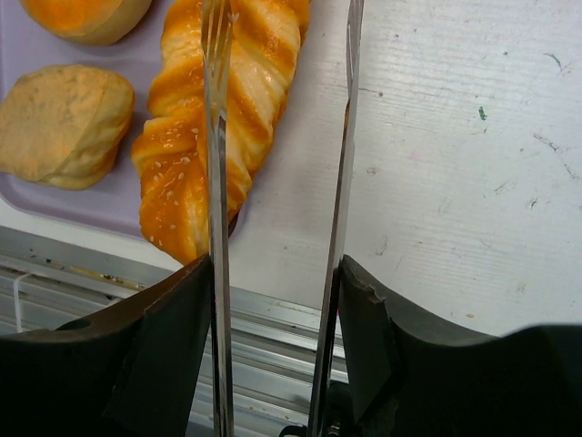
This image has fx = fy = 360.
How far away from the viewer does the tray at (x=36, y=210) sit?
About 11.7 inches
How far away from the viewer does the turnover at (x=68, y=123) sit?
About 8.3 inches
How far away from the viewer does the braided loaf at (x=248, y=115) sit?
About 7.5 inches
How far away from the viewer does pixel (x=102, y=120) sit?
About 8.2 inches
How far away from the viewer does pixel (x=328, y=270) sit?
About 10.0 inches
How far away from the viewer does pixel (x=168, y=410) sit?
About 3.7 inches
